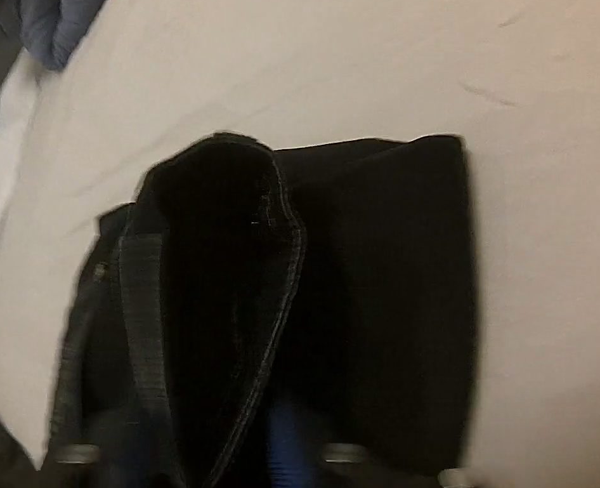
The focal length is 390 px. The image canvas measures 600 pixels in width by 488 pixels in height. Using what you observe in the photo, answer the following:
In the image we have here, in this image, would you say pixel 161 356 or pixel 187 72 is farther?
pixel 187 72

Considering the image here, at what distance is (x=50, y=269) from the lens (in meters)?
0.40

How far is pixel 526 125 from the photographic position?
4.78 inches

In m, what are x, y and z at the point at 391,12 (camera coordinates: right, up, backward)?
(0.051, 0.116, -0.171)

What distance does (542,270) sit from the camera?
108 millimetres

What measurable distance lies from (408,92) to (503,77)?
4.3 cm

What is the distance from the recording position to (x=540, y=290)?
0.11m

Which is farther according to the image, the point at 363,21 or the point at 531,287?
the point at 363,21

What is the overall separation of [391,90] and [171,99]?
203 mm

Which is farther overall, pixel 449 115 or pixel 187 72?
pixel 187 72

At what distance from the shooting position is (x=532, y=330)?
4.16 inches

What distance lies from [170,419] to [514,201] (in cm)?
12.4

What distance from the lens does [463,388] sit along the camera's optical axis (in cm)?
11.3

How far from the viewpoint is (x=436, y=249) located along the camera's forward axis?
13.2 centimetres

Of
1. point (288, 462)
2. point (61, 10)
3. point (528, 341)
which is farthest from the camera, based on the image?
point (61, 10)

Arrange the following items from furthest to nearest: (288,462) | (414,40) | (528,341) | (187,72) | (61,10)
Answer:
(61,10) → (187,72) → (414,40) → (528,341) → (288,462)

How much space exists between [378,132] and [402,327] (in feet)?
0.27

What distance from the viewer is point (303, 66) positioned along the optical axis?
0.666ft

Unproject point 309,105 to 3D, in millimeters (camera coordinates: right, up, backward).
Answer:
(7, 70, -192)

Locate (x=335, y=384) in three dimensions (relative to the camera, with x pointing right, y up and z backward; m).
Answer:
(0.013, -0.047, -0.128)

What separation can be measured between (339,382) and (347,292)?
0.103ft

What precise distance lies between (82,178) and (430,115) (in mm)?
390

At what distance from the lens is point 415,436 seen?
0.373 ft
